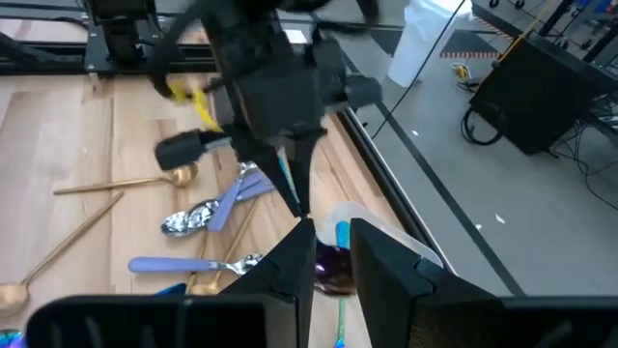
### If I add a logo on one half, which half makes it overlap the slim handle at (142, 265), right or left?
left

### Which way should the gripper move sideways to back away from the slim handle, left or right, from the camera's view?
right

